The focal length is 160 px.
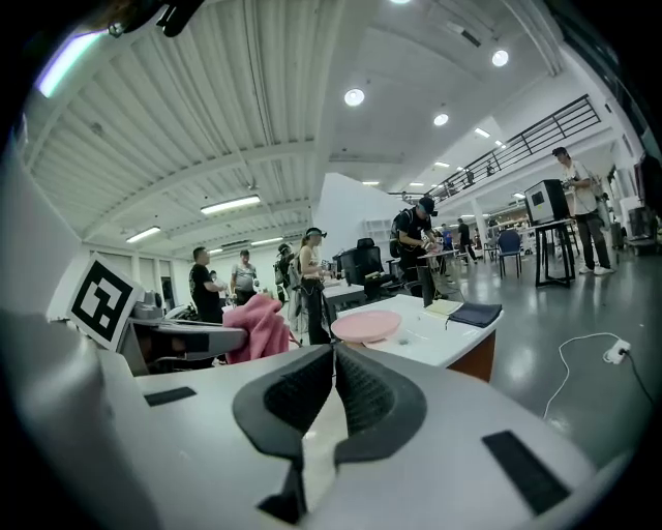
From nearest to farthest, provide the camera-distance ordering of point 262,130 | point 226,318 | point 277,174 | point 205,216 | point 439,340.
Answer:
point 226,318 → point 439,340 → point 262,130 → point 277,174 → point 205,216

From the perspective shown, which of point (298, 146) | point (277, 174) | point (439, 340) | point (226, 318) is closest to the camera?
point (226, 318)

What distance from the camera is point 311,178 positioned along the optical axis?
2795mm

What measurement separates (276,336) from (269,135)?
8.381 feet

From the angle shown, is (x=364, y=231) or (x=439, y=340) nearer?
(x=439, y=340)

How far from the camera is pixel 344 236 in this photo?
12.989 ft

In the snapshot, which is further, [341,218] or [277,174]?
[341,218]

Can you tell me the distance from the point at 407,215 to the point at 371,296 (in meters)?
1.45

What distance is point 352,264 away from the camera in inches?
112.69

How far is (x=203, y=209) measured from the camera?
234.6cm

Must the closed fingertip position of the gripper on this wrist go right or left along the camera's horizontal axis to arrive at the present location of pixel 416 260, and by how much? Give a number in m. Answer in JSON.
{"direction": "right", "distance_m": 1.148}

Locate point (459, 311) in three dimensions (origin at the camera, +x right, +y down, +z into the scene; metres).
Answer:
(0.448, 0.155, 0.469)

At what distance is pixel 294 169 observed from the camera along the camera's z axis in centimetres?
254.2

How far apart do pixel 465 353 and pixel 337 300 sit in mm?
1338

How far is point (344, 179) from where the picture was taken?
416.3cm

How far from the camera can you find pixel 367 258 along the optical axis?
9.375 ft

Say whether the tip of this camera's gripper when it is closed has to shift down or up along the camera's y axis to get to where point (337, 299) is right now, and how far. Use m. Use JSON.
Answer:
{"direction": "down", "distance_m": 0.277}

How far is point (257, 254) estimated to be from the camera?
4.46 meters

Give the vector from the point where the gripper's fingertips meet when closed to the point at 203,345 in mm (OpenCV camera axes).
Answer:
(-127, 26, 16)

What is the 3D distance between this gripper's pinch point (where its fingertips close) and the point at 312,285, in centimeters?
186.8

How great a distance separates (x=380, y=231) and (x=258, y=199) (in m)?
3.21

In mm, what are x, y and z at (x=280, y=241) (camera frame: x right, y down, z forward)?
(-1660, -798, 4609)

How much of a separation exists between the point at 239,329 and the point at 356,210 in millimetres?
4376

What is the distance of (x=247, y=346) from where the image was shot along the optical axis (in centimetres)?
16.4

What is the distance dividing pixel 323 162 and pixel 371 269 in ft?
6.54

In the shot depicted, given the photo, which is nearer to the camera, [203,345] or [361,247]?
[203,345]

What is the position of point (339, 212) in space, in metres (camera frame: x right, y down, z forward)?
(0.119, -1.446, 3.983)
